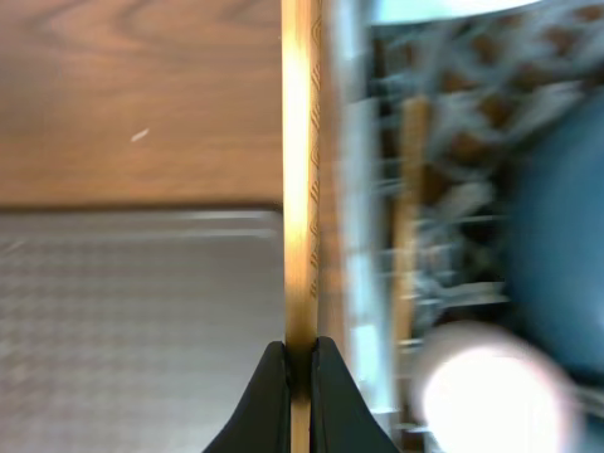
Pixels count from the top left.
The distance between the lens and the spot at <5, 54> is 0.371m.
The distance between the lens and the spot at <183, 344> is 0.300m.
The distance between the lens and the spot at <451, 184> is 0.291m.
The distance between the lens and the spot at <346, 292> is 0.299m.
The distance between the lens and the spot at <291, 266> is 0.086m.
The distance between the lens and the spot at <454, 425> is 0.180m.
